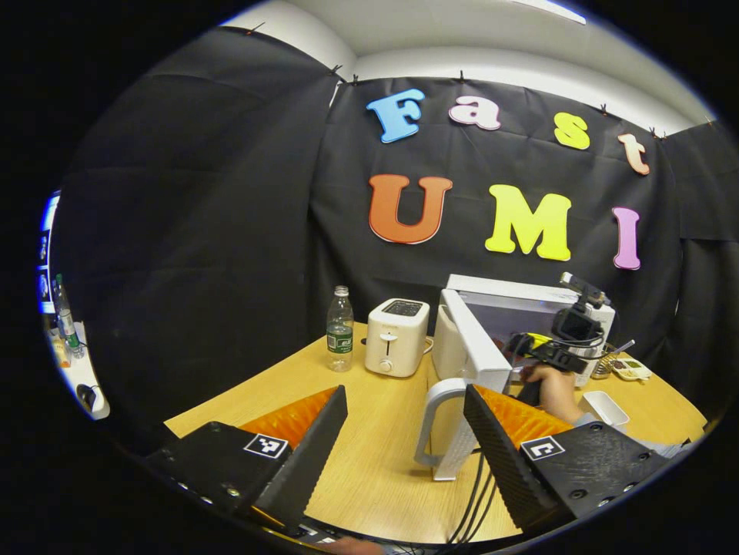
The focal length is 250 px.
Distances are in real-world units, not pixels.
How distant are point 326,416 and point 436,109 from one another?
3.762 ft

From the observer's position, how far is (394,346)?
1.594 ft

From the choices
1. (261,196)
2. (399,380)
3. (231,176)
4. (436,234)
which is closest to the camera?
(399,380)

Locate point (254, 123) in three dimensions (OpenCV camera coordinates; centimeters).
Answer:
(-42.8, -57.8, 59.9)

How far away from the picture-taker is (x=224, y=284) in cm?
66.9

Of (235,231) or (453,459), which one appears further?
(235,231)

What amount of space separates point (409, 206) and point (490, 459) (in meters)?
0.853

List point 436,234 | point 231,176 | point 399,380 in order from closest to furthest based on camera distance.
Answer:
point 399,380 < point 231,176 < point 436,234

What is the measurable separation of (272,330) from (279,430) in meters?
0.800

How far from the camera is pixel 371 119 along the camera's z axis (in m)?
0.834

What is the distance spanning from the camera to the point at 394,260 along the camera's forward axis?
0.861 meters

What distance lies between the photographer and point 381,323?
0.491 meters

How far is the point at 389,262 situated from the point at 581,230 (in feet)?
2.490

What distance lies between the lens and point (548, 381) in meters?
0.228

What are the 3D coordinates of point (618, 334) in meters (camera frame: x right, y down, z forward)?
(0.993, 0.271, 0.569)

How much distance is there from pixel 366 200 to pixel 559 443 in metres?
0.906

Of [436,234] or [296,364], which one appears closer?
[296,364]

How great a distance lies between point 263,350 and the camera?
0.790m

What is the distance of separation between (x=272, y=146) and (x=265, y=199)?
21.7 cm

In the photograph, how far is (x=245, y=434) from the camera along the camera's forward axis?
0.246ft

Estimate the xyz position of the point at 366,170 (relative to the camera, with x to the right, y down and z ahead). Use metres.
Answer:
(-0.027, -0.465, 0.862)

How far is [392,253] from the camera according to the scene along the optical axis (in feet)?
2.820

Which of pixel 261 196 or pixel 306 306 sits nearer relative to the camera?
pixel 261 196
